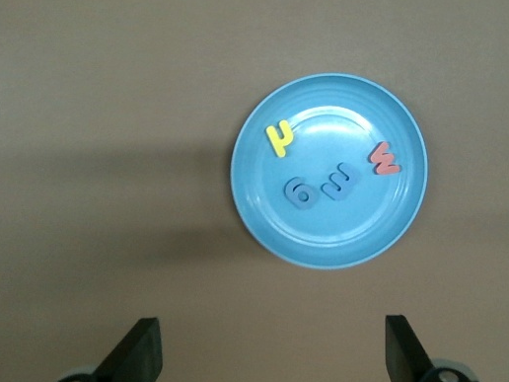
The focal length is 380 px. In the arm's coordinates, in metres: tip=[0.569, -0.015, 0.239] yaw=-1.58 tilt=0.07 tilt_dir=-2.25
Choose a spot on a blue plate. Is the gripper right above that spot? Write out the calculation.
Blue plate: at (330, 163)
Going straight down, the gripper lands at: (273, 202)
Offset right in the image ≈ 0.061 m
Offset up in the image ≈ 0.041 m
Image right, in the arm's axes = (cos(yaw), sin(yaw)) = (cos(-1.58), sin(-1.58)) = (-0.009, -1.000)
Image up, in the arm's axes = (-sin(yaw), cos(yaw)) = (1.000, -0.009)
Move = offset right · image right + offset up · image up = 0.061 · (-0.009, -1.000) + 0.041 · (1.000, -0.009) = (0.040, -0.061) m
Goal = tip + move = (0.569, -0.015) + (0.040, -0.061) = (0.609, -0.076) m
Distance to move = √(0.040² + (-0.061)²) = 0.073 m
Lined up (within 0.02 m)? 0.073 ≥ 0.02, so no
